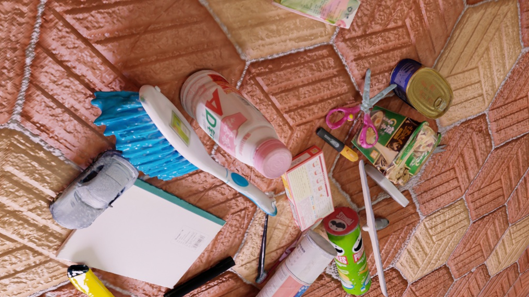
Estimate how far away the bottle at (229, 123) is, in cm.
57.6
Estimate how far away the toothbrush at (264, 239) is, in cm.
86.4
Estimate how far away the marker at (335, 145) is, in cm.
84.1
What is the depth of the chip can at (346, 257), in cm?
100.3
